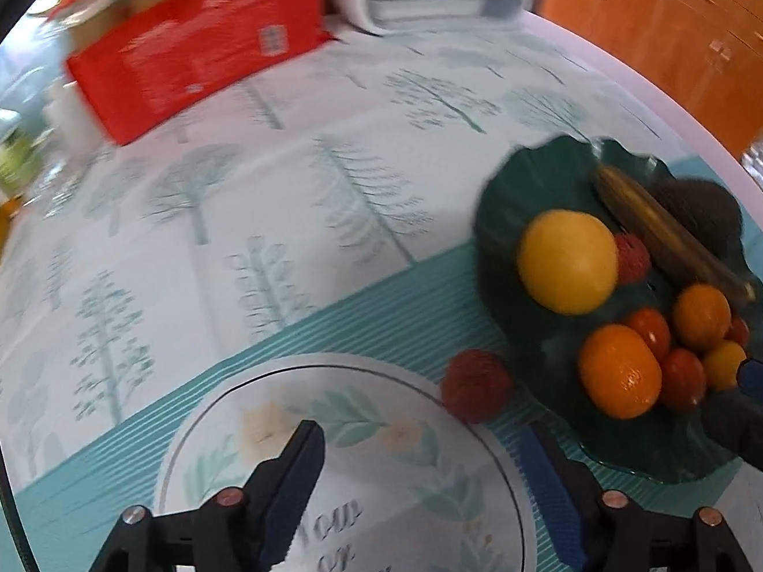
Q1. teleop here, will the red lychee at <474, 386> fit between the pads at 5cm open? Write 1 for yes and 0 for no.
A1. 1

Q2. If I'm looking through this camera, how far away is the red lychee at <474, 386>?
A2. 15.0cm

